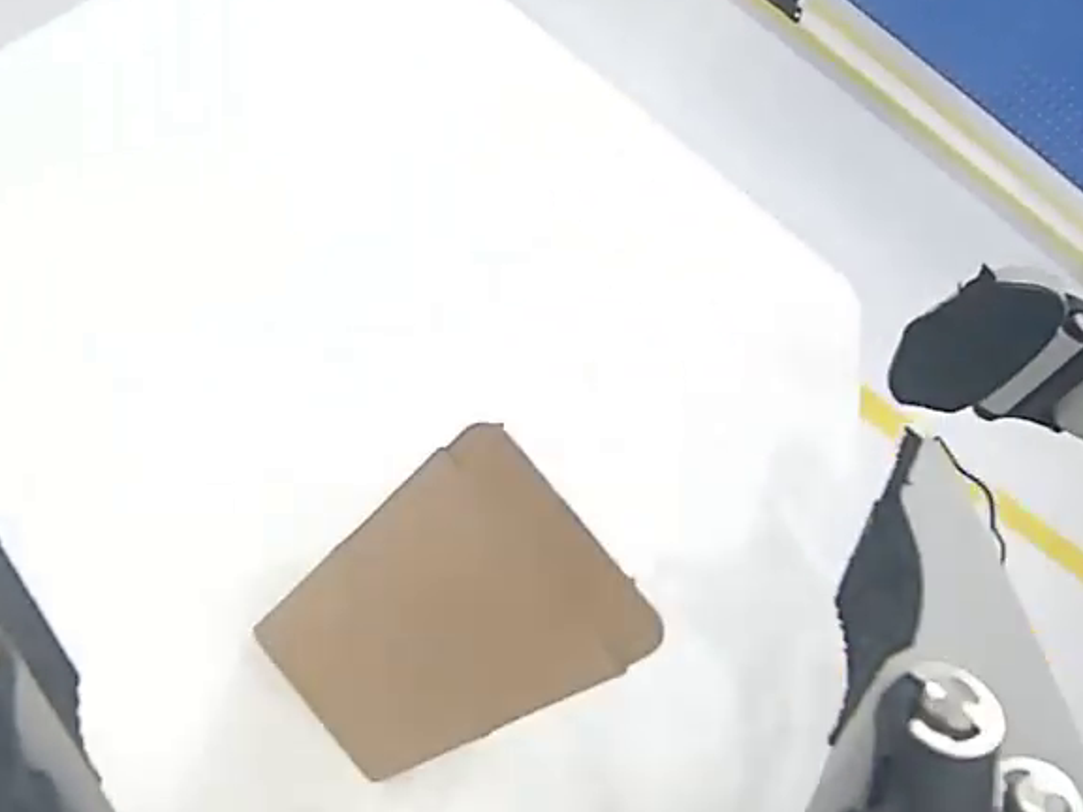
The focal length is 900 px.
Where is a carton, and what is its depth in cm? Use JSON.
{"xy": [454, 604], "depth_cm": 28.1}
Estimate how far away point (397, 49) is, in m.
0.642
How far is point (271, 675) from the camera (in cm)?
36.1
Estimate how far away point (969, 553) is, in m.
0.101
